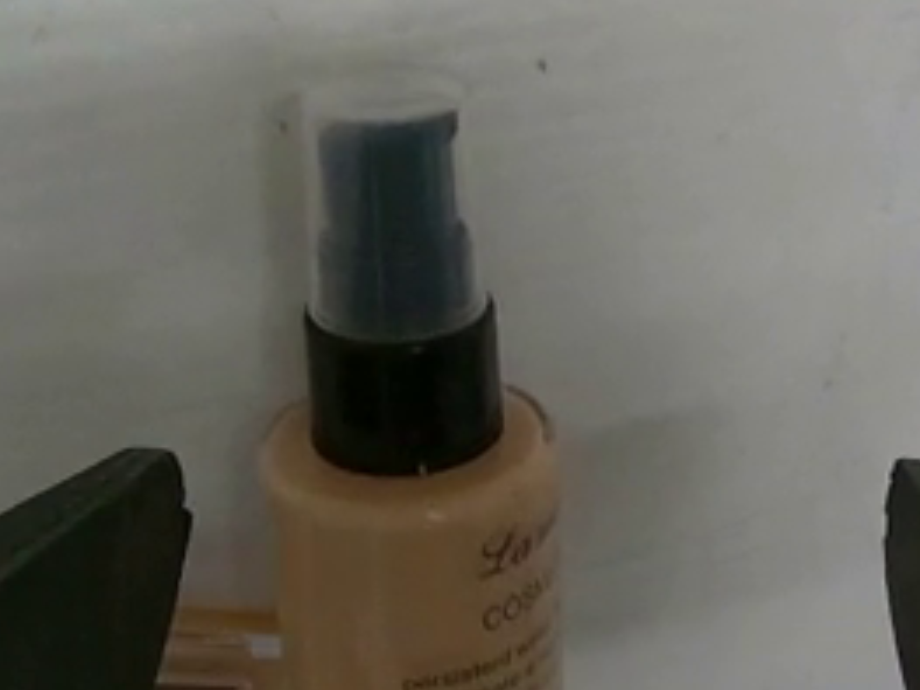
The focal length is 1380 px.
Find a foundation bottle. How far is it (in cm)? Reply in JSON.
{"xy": [411, 474], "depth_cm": 15.7}
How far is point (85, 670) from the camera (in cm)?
12.3
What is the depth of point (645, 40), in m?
0.174
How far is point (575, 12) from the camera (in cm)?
17.0
